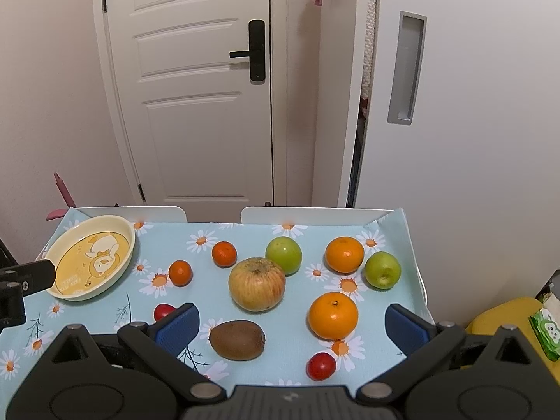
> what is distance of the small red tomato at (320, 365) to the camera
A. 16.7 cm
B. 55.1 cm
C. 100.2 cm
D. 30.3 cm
D
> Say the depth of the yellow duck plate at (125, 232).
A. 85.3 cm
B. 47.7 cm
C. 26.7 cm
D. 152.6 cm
B
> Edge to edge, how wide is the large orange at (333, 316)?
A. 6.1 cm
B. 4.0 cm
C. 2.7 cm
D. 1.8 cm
A
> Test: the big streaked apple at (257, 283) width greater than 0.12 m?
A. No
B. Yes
A
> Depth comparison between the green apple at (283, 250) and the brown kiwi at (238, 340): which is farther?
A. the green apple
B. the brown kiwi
A
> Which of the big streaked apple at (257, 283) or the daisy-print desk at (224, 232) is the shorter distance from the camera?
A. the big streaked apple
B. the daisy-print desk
A
